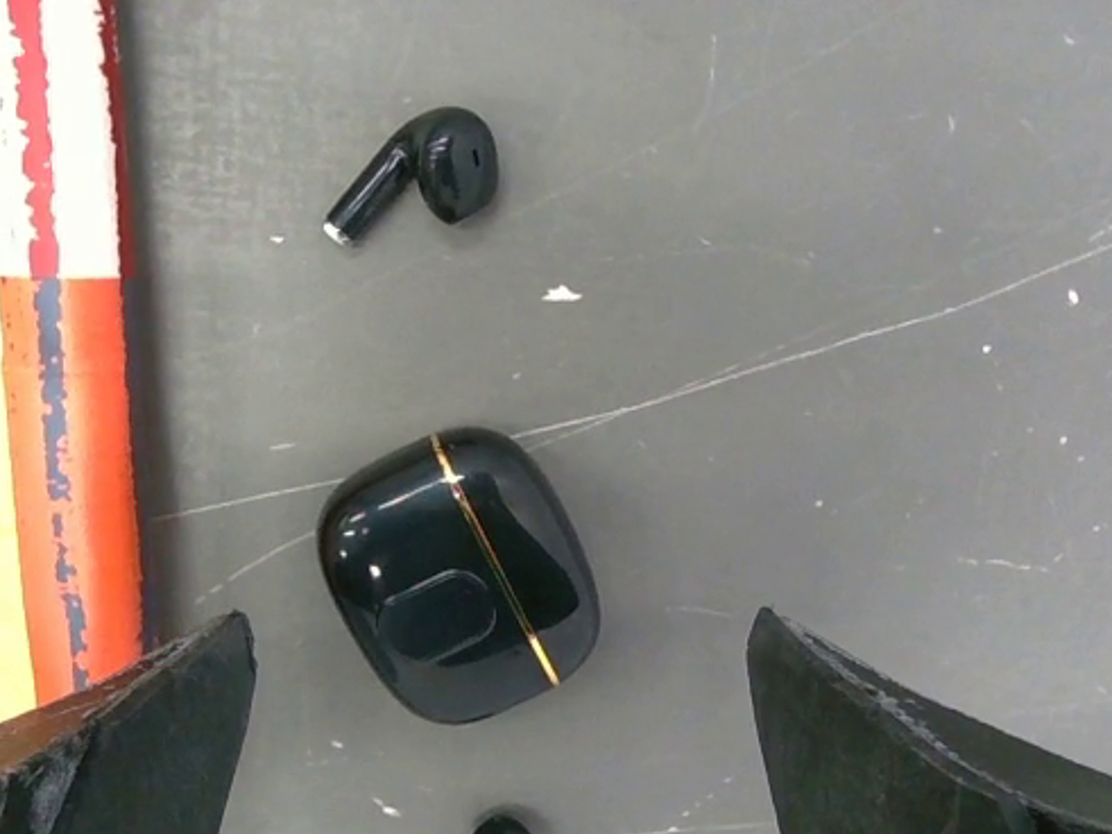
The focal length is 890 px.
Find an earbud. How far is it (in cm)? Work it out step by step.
Position in the image: (445, 150)
Edge pixels: (353, 183), (497, 156)
Size in pixels = sqrt((497 - 353)^2 + (183 - 156)^2) = 147 px
True size: about 2.5 cm
Distance = focal length * true size / size in pixels = 890 * 2.5 / 147 = 15.1 cm
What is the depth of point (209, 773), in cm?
12.7
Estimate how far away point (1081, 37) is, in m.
0.165
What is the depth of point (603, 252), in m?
0.164
